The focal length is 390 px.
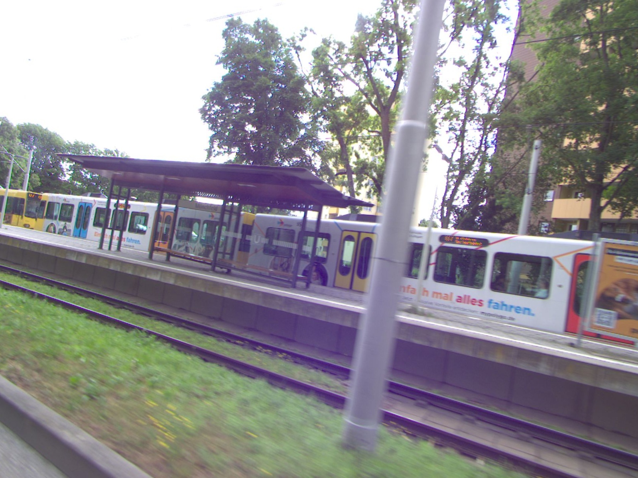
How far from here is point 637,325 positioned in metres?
7.63

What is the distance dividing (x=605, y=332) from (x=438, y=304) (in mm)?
4826

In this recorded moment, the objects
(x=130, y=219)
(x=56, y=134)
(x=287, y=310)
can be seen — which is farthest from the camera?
(x=56, y=134)

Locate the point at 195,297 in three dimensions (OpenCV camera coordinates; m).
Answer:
(-3.54, 1.62, 11.24)

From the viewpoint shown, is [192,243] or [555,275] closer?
[555,275]

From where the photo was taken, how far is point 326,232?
14900 millimetres

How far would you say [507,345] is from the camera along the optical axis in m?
6.71

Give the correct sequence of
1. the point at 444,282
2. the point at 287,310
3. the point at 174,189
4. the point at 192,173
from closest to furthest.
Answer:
the point at 287,310 → the point at 192,173 → the point at 444,282 → the point at 174,189

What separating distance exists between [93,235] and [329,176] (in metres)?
14.3

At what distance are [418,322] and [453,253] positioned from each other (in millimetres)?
7427

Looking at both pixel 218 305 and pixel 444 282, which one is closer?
pixel 218 305

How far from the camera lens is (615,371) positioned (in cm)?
597

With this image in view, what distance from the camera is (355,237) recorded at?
14208 millimetres

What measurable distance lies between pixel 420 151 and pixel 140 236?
20057 mm

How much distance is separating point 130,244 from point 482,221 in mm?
21388

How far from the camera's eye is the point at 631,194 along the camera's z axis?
21.1 metres

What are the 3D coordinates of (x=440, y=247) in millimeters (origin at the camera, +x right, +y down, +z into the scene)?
(3858, 261, 12488)

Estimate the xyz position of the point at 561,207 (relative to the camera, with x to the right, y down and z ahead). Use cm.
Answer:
(2039, -256, 3336)

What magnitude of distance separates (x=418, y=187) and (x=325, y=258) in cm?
1386

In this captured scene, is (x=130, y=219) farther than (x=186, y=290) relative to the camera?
Yes

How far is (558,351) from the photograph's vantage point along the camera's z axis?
6843mm

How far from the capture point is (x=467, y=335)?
7.09 m

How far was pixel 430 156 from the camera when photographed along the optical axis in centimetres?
366
